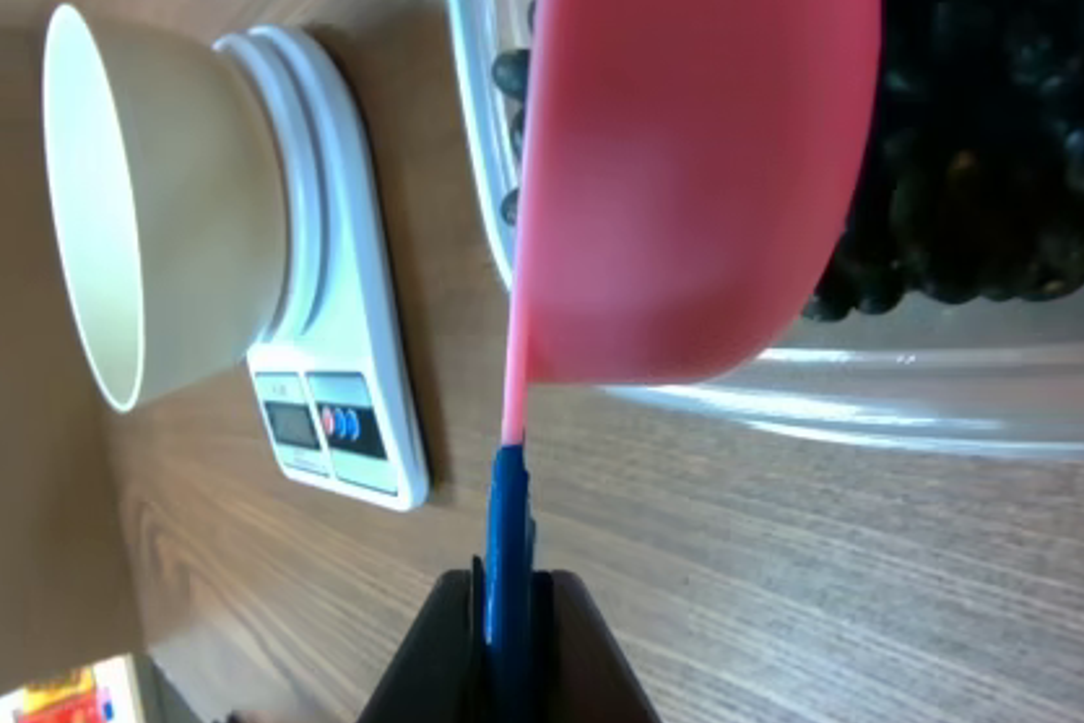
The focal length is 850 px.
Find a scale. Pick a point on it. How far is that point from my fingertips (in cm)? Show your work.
Where the fingertips would meet: at (511, 612), depth ≈ 9.5 cm
Scale: at (323, 360), depth ≈ 37.5 cm
Ahead = object depth − fingertip depth = 37.5 − 9.5 = 28.0 cm
Right of the fingertips ≈ -8.4 cm
Down from the fingertips ≈ -0.9 cm
Distance = √(ahead² + right² + down²) = √(28.0² + (-8.4)² + (-0.9)²) = 29.2 cm
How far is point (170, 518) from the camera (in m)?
0.814
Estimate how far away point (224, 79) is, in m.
0.332
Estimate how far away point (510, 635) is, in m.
0.076
